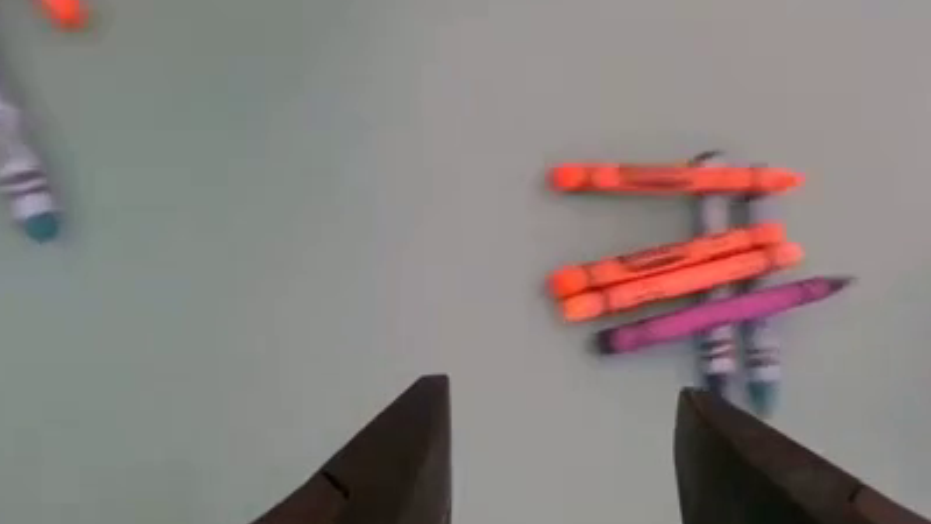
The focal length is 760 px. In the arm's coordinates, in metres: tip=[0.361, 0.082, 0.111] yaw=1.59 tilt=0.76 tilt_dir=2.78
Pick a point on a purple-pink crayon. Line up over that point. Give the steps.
Purple-pink crayon: at (771, 301)
Going straight down, the gripper lands at: (400, 483)
Error right in the picture ≈ 0.118 m
Error up in the picture ≈ 0.061 m
Picture right, in the arm's axes = (cos(yaw), sin(yaw)) = (cos(1.59), sin(1.59)) = (-0.019, 1.000)
Picture up, in the arm's axes = (-sin(yaw), cos(yaw)) = (-1.000, -0.019)
Move = error right × picture right + error up × picture up = 0.118 × (-0.019, 1.000) + 0.061 × (-1.000, -0.019) = (-0.063, 0.117) m
New position = tip + move = (0.361, 0.082) + (-0.063, 0.117) = (0.298, 0.199) m
Distance to move = √((-0.063)² + 0.117²) = 0.133 m
Already lined up (within 0.02 m)? 0.133 ≥ 0.02, so no
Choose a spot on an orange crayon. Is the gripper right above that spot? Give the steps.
Orange crayon: at (641, 180)
Going straight down, the gripper lands at: (400, 483)
Error right in the picture ≈ 0.074 m
Error up in the picture ≈ 0.100 m
Picture right, in the arm's axes = (cos(yaw), sin(yaw)) = (cos(1.59), sin(1.59)) = (-0.019, 1.000)
Picture up, in the arm's axes = (-sin(yaw), cos(yaw)) = (-1.000, -0.019)
Move = error right × picture right + error up × picture up = 0.074 × (-0.019, 1.000) + 0.100 × (-1.000, -0.019) = (-0.101, 0.072) m
New position = tip + move = (0.361, 0.082) + (-0.101, 0.072) = (0.260, 0.154) m
Distance to move = √((-0.101)² + 0.072²) = 0.124 m
Lined up (within 0.02 m)? 0.124 ≥ 0.02, so no
